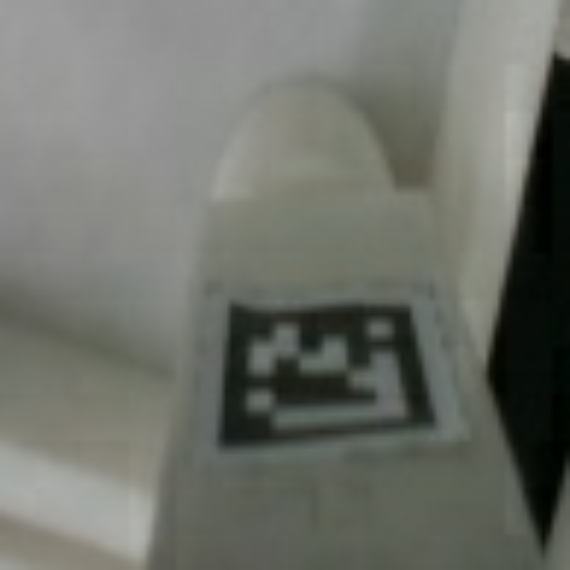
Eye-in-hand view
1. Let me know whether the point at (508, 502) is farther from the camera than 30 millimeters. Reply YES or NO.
YES
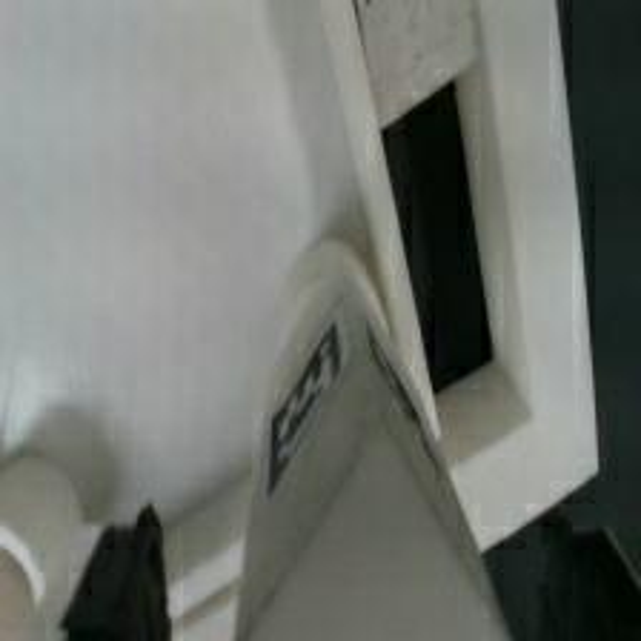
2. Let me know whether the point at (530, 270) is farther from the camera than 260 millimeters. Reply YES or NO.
NO
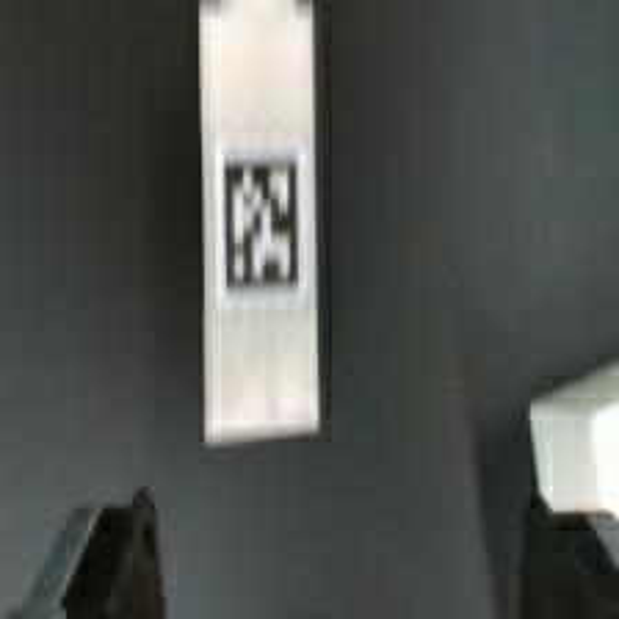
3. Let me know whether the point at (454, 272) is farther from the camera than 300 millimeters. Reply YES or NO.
NO
